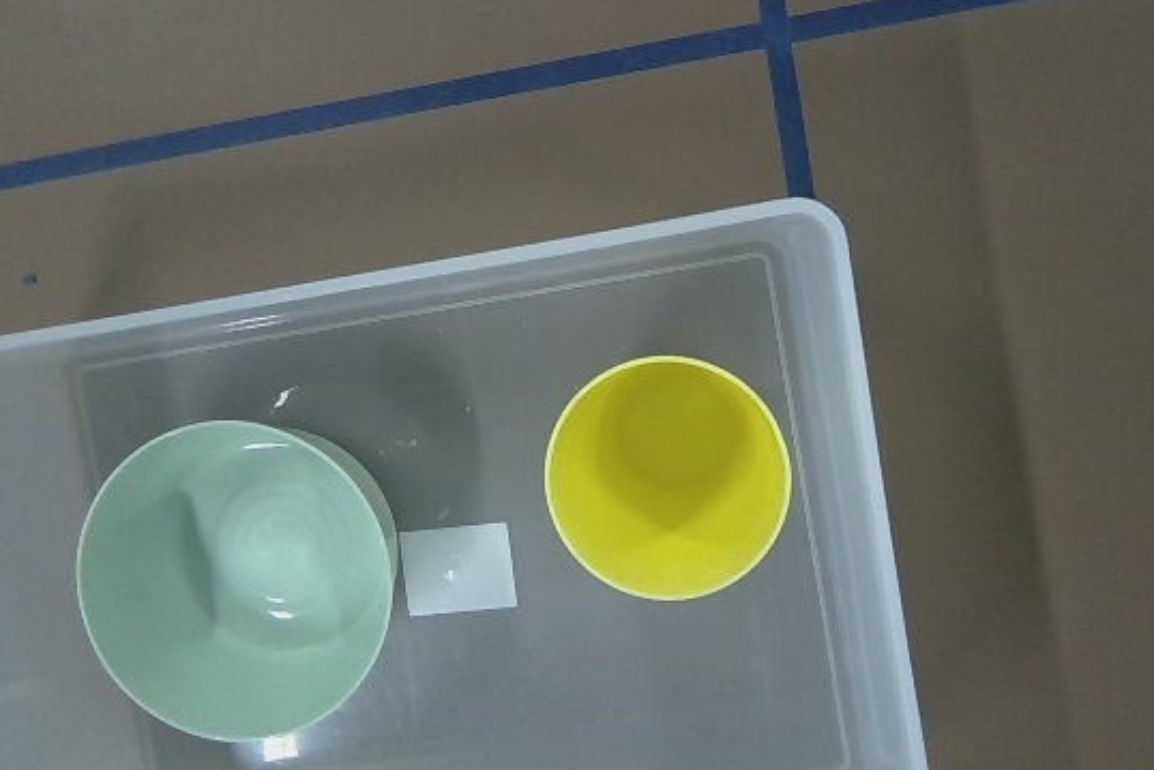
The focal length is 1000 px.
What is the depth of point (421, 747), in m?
0.41
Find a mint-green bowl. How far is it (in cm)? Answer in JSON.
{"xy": [239, 543], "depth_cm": 40.7}
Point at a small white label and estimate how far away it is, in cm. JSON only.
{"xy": [457, 569], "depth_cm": 40.2}
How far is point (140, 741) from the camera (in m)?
0.42
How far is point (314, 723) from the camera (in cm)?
37.2
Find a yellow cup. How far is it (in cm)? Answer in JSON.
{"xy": [668, 457], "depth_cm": 38.9}
